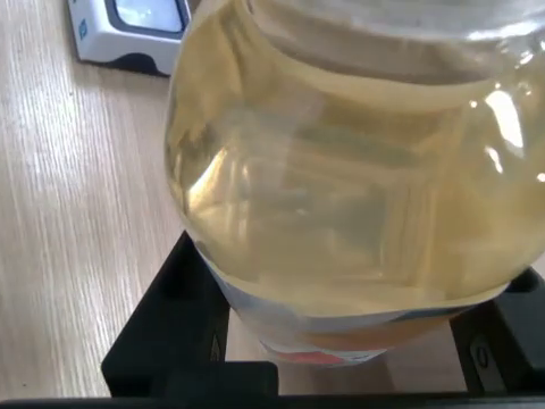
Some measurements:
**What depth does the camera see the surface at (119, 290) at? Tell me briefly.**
Seen from the camera, the surface at (119, 290) lies at a depth of 36.8 centimetres.

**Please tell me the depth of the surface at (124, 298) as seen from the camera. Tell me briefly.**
Seen from the camera, the surface at (124, 298) lies at a depth of 36.9 centimetres.

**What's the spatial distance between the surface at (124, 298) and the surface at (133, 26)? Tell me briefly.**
Straight-line distance, the surface at (124, 298) to the surface at (133, 26): 27.8 centimetres.

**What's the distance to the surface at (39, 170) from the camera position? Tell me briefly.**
The z-distance from the camera to the surface at (39, 170) is 35.5 centimetres.

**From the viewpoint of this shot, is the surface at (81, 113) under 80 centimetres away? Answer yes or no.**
yes

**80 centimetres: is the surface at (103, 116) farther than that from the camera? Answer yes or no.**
no

